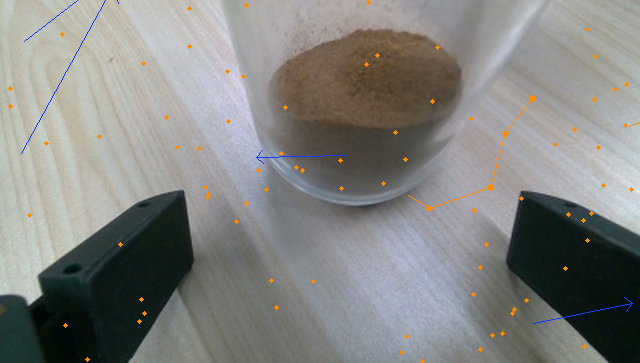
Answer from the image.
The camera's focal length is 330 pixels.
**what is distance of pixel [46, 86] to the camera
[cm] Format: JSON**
{"value_cm": 17.1}

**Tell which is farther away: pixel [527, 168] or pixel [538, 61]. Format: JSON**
{"value": "pixel [538, 61]"}

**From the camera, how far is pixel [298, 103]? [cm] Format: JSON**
{"value_cm": 9.2}

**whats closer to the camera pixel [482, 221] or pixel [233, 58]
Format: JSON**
{"value": "pixel [482, 221]"}

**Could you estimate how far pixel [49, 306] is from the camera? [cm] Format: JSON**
{"value_cm": 5.7}

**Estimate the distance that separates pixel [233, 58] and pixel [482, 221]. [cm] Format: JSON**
{"value_cm": 14.7}

